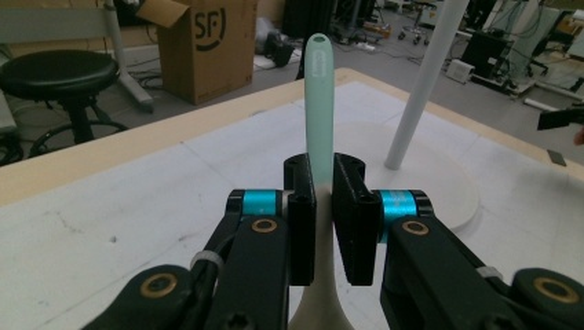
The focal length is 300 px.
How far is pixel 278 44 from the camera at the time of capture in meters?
2.293

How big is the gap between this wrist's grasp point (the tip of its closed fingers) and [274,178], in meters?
0.226

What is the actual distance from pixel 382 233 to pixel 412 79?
2886 mm

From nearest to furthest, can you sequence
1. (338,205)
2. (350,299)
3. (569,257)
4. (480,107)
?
(338,205) < (350,299) < (569,257) < (480,107)

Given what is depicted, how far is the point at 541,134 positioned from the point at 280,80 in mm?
1869

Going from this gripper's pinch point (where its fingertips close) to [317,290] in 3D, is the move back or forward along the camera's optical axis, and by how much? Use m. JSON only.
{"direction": "back", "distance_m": 0.024}

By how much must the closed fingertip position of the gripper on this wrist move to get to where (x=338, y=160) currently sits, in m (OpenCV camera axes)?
(0.006, -0.009, -0.014)

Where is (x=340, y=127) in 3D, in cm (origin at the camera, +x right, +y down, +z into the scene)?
(6.9, -5.4, 42.7)

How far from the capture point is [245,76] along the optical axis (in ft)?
6.441

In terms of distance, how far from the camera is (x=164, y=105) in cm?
165.0

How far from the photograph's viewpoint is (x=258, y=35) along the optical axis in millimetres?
2333

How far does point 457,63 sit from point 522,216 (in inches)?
111.71

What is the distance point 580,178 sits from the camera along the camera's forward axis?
1.510ft

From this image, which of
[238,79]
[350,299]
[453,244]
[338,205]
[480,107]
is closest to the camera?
[453,244]

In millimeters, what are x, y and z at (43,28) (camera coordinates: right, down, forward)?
(-1212, -669, 1447)

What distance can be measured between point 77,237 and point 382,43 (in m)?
3.753

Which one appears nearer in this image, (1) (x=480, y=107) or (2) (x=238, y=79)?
(2) (x=238, y=79)

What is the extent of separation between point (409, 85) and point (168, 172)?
2536 mm

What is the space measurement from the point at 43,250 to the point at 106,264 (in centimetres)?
5.1

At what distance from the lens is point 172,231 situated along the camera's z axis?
10.28 inches

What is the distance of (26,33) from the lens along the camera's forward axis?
1.418m

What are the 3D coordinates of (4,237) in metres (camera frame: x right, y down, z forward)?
(-0.226, 0.057, 0.234)

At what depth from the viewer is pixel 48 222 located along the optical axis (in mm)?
250

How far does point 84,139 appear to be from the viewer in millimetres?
1071

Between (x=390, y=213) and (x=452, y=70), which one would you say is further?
(x=452, y=70)

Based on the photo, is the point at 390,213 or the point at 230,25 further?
the point at 230,25

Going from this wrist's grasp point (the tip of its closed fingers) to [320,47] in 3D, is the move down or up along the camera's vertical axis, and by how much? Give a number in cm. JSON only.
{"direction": "up", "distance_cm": 6.6}
